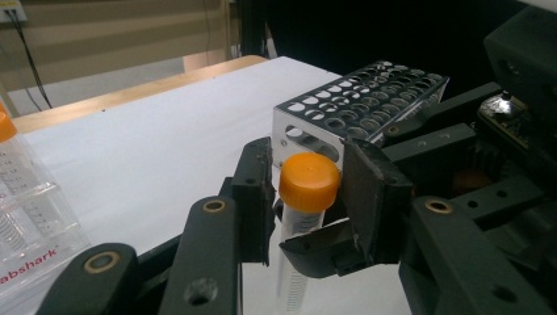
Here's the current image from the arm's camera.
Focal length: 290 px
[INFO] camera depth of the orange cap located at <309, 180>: 3.9 inches.
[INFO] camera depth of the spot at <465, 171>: 5.5 inches.
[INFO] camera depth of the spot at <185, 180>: 12.0 inches.
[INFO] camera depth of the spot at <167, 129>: 15.1 inches.
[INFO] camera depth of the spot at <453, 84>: 36.0 inches.
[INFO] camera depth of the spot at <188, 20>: 62.1 inches.
